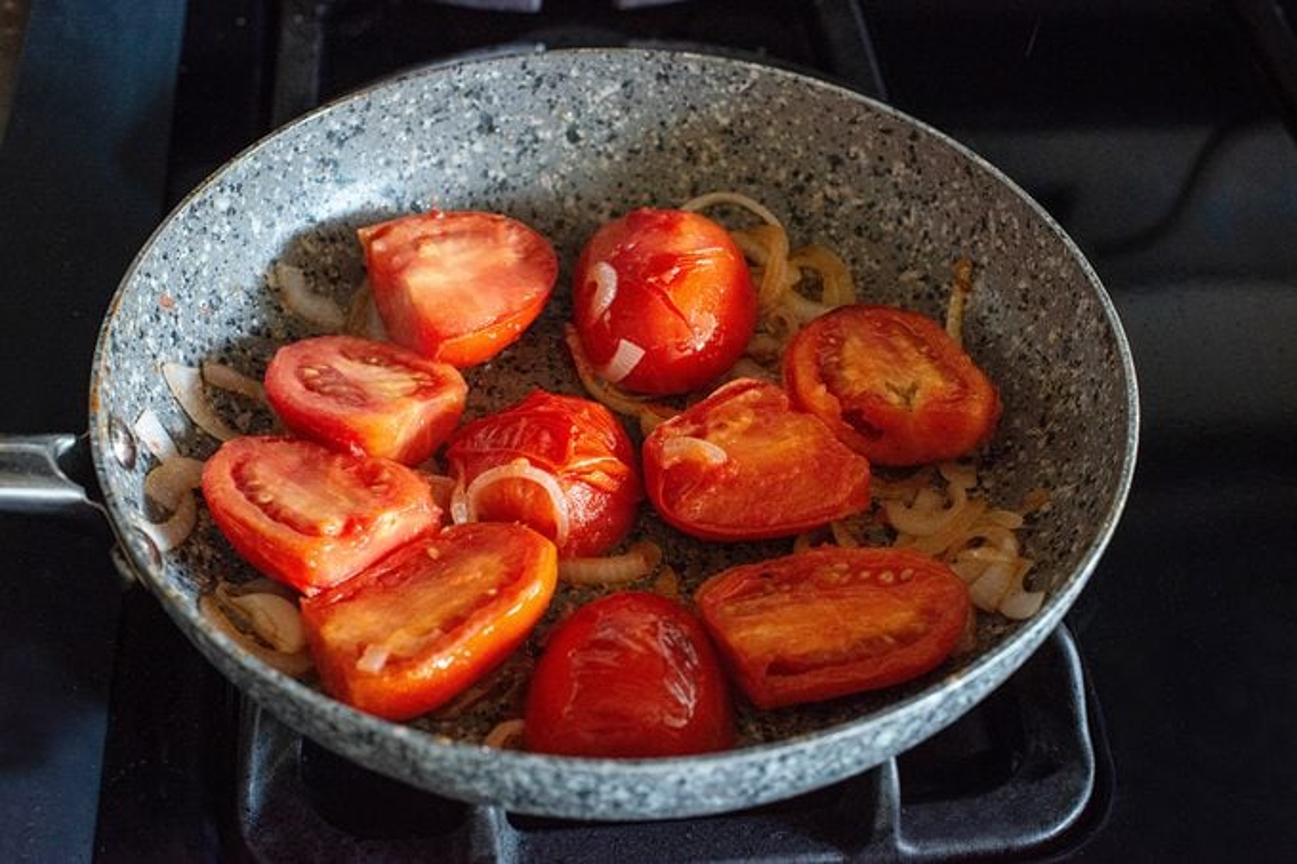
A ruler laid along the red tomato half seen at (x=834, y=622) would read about 60 millimeters.
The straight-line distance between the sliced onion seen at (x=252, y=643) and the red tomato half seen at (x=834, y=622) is 137 millimeters.
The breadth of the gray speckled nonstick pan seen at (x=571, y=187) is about 276 millimeters.
